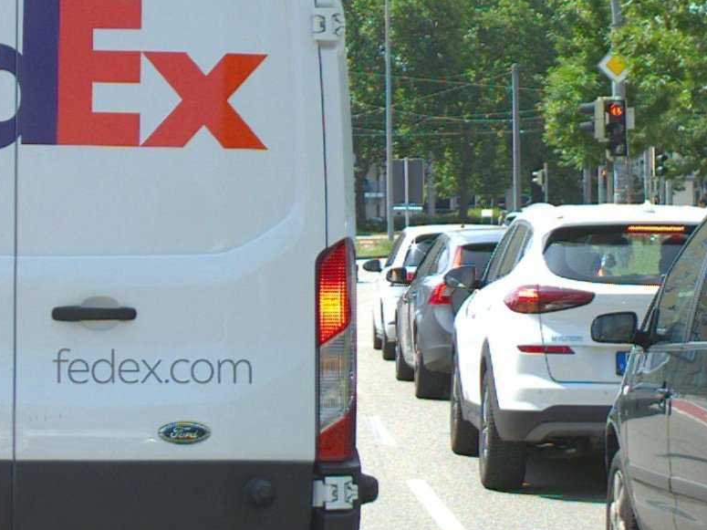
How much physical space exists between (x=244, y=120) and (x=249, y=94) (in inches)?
3.0

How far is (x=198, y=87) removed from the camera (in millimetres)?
8733

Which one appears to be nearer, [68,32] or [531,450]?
[68,32]

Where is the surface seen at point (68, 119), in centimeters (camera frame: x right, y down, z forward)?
(-79, -40, 868)

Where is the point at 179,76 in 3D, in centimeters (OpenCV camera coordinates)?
(-49, -52, 873)

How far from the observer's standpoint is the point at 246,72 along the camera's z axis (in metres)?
8.74

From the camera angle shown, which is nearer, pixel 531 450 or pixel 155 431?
pixel 155 431

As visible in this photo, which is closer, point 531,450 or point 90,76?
point 90,76

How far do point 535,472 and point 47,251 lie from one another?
9447mm

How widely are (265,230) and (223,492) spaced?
74 cm

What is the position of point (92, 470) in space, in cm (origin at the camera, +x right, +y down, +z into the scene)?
(-72, 56, 859)

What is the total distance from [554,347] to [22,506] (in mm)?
8980

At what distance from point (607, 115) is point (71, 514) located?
44895 millimetres

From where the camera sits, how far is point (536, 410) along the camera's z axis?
17.4 metres

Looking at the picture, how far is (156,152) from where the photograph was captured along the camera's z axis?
28.5 ft

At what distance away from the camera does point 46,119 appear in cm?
867

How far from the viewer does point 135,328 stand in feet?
28.4

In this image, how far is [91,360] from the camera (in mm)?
8638

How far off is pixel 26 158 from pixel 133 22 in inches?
19.0

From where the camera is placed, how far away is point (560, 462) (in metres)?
17.9

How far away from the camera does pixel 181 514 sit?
28.2ft
